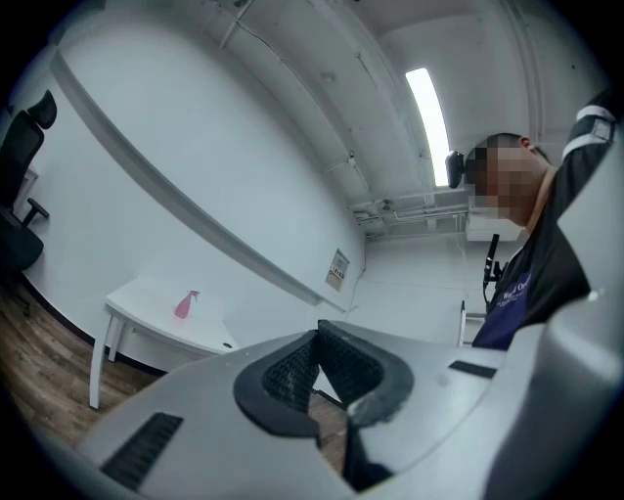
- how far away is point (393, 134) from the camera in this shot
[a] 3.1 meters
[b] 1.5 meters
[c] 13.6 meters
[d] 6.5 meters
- b
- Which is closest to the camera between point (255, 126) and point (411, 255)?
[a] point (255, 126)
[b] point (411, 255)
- a
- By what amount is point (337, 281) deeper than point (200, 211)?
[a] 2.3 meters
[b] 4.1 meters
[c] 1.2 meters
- c
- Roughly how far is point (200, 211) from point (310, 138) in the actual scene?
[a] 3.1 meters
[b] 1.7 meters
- b
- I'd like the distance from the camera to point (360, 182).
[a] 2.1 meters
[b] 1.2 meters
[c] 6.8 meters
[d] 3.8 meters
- a
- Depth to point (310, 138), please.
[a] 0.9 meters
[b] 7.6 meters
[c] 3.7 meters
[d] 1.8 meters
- d
